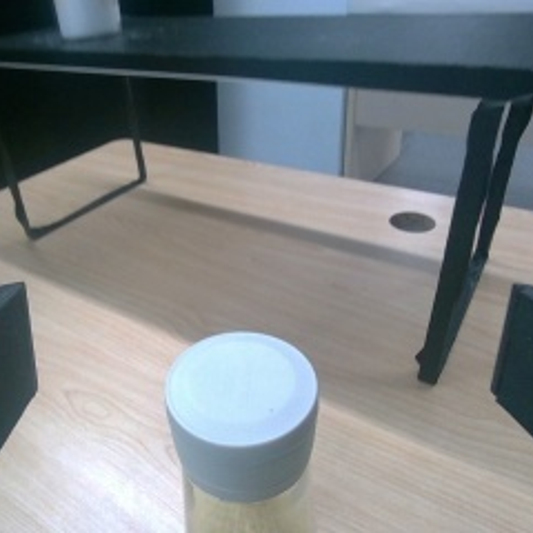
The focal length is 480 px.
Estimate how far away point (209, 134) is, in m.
2.17
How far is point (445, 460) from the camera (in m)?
0.35
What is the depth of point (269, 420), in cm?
20.4
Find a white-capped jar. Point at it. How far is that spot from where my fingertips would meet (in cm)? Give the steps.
Where the fingertips would meet: pixel (257, 294), depth ≈ 11.2 cm
White-capped jar: pixel (243, 438), depth ≈ 19.7 cm
Ahead = object depth − fingertip depth = 19.7 − 11.2 = 8.5 cm
Right of the fingertips ≈ 0.1 cm
Down from the fingertips ≈ 6.4 cm
Total distance = √(ahead² + right² + down²) = √(8.5² + 0.1² + 6.4²) = 10.6 cm
